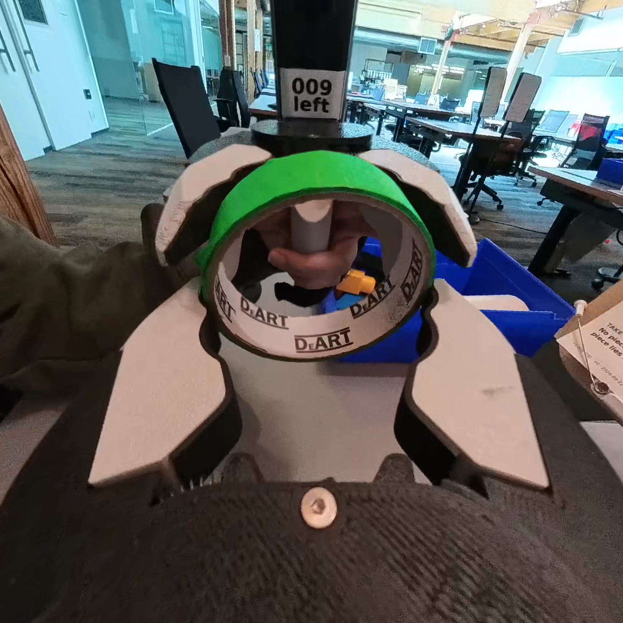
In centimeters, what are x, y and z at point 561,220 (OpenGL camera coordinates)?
(171.1, 62.6, -201.1)

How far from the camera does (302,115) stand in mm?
190

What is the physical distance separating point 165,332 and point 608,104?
703.3 cm

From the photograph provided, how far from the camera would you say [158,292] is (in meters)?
0.28

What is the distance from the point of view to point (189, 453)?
66 millimetres

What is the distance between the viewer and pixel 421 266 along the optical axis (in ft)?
0.36

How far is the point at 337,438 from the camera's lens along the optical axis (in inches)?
12.41

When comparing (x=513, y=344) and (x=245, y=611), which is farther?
(x=513, y=344)

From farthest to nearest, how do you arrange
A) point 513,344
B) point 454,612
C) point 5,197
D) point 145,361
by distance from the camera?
point 5,197
point 513,344
point 145,361
point 454,612

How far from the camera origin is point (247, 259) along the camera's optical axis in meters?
0.23

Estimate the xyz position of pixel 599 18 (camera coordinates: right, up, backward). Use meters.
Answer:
(4.555, 4.636, -4.439)

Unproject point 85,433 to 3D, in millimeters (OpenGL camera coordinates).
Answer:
(-48, -25, -68)

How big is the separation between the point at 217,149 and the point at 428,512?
0.531 ft

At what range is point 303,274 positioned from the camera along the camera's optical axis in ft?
0.64

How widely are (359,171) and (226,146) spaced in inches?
3.71

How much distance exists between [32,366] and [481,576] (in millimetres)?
362

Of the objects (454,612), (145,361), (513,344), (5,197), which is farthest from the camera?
(5,197)

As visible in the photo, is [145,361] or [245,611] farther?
[145,361]

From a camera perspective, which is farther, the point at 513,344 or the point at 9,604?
the point at 513,344

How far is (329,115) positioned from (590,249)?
290.1cm

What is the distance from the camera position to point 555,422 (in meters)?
0.07

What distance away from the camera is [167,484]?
2.51 inches

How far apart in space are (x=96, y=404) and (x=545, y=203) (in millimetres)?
5201
